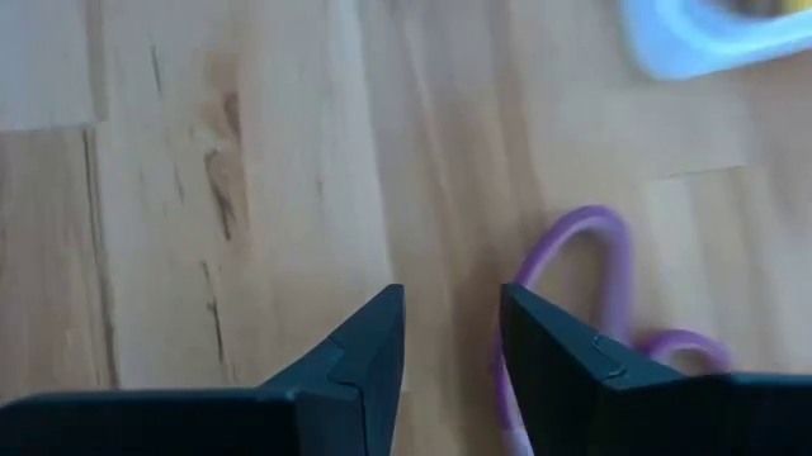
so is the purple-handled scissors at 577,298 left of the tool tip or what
no
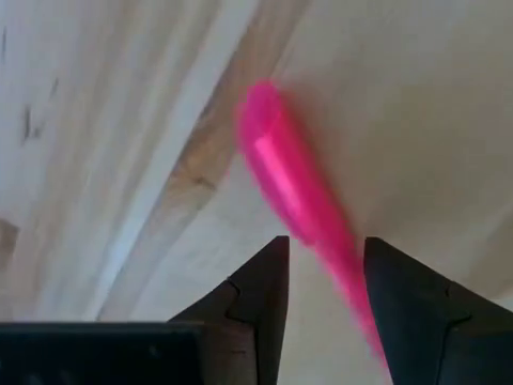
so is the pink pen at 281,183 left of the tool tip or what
yes
